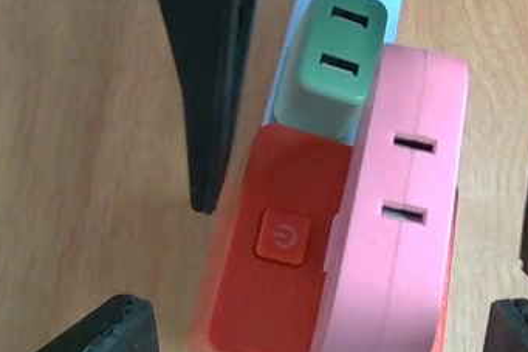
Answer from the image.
Is the red socket located at <270, 262> to your left, gripper-wise?
=> Yes.
what correction lines the end effector up with the green plug located at <332, 59>? horizontal and vertical
=> 0.2 centimeters to the right; 0.5 centimeters up.
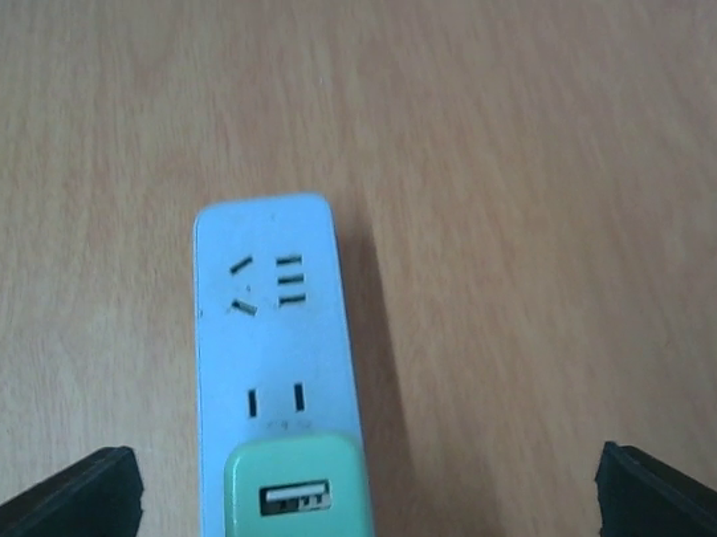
Is the glossy green adapter located at <298, 507> to your left, gripper-wise?
=> Yes.
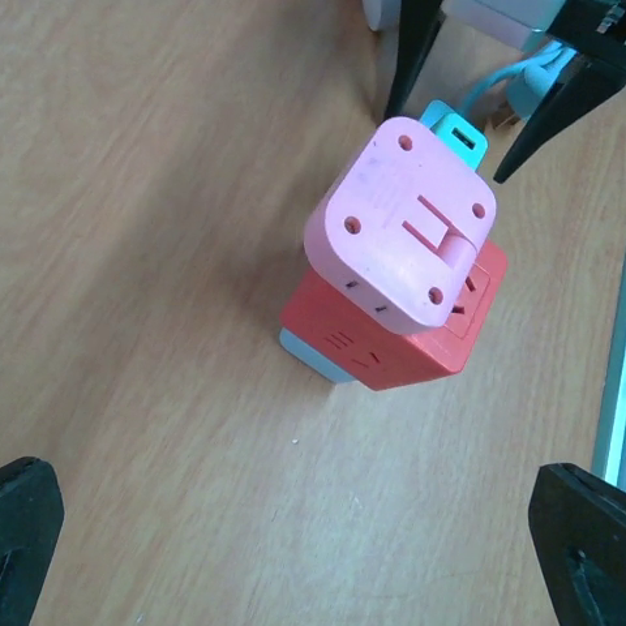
Is the red plug located at <363, 347> to your left, gripper-wise?
=> No.
